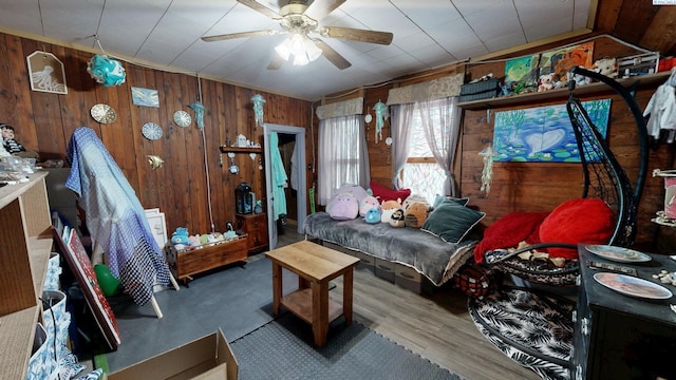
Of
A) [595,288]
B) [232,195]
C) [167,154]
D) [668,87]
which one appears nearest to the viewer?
[595,288]

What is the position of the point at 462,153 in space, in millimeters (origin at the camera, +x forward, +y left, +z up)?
(2949, -1462, 429)

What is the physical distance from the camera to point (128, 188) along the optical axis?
7.81 ft

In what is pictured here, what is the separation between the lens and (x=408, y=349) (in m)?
1.85

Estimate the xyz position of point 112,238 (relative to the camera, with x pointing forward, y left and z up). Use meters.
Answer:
(2.17, 1.95, -0.42)

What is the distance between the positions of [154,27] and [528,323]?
12.7ft

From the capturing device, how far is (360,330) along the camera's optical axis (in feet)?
6.74

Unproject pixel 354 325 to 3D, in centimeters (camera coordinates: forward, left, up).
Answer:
(212, -14, -115)

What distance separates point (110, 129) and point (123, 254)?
137 centimetres

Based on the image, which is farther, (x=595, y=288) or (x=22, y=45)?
(x=22, y=45)

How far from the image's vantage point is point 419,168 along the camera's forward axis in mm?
3426

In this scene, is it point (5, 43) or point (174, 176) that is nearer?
point (5, 43)

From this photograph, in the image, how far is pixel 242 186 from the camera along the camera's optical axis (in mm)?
3572

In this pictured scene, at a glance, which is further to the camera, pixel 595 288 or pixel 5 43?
pixel 5 43

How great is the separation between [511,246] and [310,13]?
250 cm

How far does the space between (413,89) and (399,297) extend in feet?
8.13

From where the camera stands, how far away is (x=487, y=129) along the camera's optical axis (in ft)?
9.00

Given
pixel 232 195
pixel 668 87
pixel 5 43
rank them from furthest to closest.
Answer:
pixel 232 195, pixel 5 43, pixel 668 87

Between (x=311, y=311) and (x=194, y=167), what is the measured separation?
7.87 feet

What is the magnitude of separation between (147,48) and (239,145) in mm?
1435

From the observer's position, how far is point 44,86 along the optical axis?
7.42 feet

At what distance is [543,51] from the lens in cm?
236

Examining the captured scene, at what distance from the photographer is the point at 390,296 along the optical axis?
2.56m
